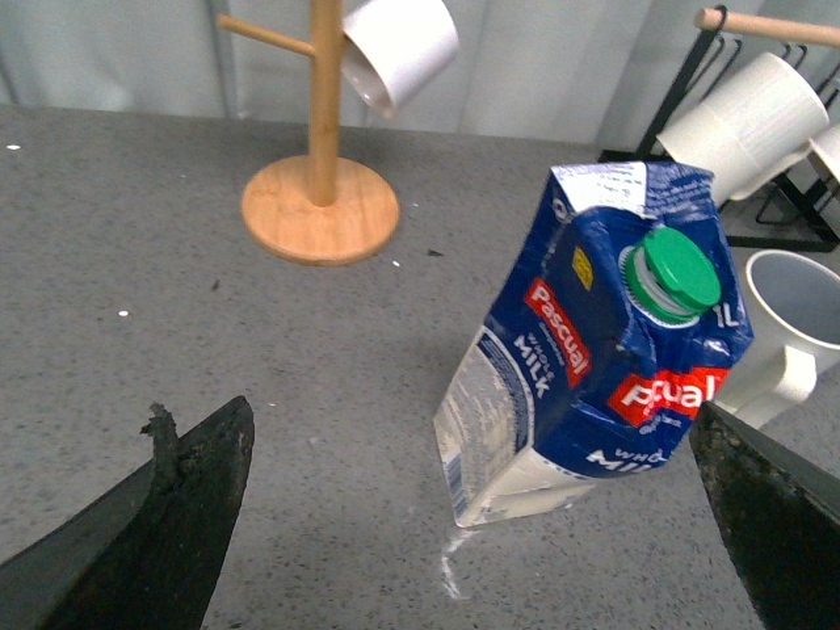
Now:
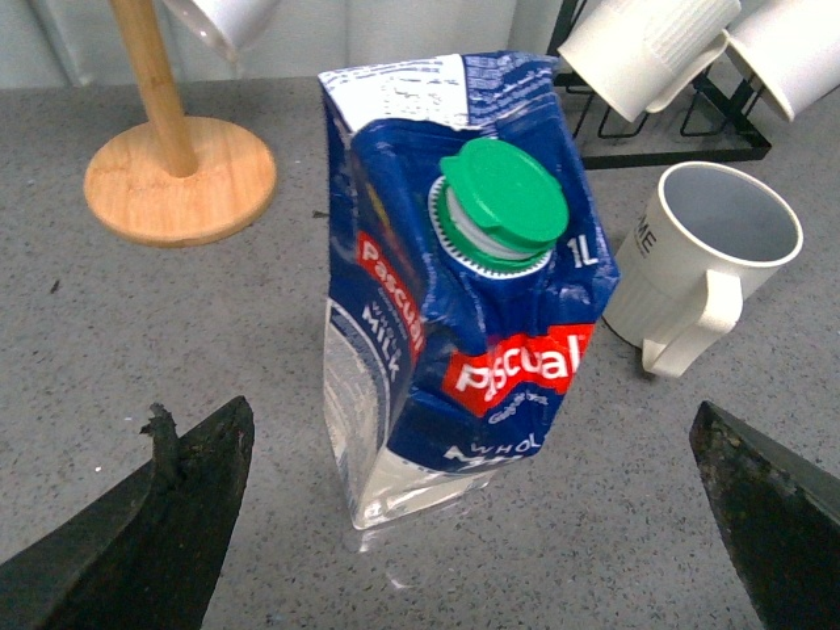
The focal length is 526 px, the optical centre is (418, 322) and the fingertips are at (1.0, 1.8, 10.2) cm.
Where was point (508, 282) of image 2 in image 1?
[670, 331]
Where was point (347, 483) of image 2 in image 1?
[457, 484]
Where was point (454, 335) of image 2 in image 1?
[637, 362]
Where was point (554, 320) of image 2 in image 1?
[697, 363]
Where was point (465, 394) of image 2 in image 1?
[628, 407]
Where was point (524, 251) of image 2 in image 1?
[690, 309]
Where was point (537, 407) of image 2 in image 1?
[670, 428]
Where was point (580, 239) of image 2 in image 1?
[724, 306]
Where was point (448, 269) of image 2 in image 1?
[635, 315]
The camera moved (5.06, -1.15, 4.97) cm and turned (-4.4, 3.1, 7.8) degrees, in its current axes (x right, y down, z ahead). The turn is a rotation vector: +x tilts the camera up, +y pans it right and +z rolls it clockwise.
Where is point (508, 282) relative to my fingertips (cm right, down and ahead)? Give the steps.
Same point in image 1: (670, 331)
Lens distortion: small
With the camera's turn undone = (670, 331) rotated by (4.4, -3.1, -7.8) degrees = (633, 259)
Shift in x = 633 − 508 = 125 px
Pixels from centre = 633 − 418 = 215 px
Depth = (focal length × move right − pixels from centre × move ahead) / shift = (526 × 5.06 − 215 × 4.97) / 125 = (2661.56 − 1068.55) / 125 = 1593.01 / 125 = 12.7 cm
Right of the camera = (x − centre x) × depth / focal length = (508 − 418) × 12.7 / 526 = 2.2 cm
Down from the camera = (y − centre y) × depth / focal length = (282 − 322) × 12.7 / 526 = -1.0 cm
From the fingertips = (right, down, depth) − fingertips = (2.2, -1.0, 12.7) − (1.0, 1.8, 10.2) = (1.2, -2.8, 2.5) cm
Between the fingers? no
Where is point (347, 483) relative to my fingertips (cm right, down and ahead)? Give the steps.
Same point in image 1: (457, 484)
Lens distortion: small
With the camera's turn undone = (457, 484) rotated by (4.4, -3.1, -7.8) degrees = (446, 436)
Shift in x = 446 − 347 = 99 px
Pixels from centre = 446 − 418 = 28 px
Depth = (focal length × move right − pixels from centre × move ahead) / shift = (526 × 5.06 − 28 × 4.97) / 99 = (2661.56 − 139.16) / 99 = 2522.4 / 99 = 25.5 cm
Right of the camera = (x − centre x) × depth / focal length = (347 − 418) × 25.5 / 526 = -3.4 cm
Down from the camera = (y − centre y) × depth / focal length = (483 − 322) × 25.5 / 526 = 7.8 cm
From the fingertips = (right, down, depth) − fingertips = (-3.4, 7.8, 25.5) − (1.0, 1.8, 10.2) = (-4.4, 6.0, 15.3) cm
Between the fingers? no
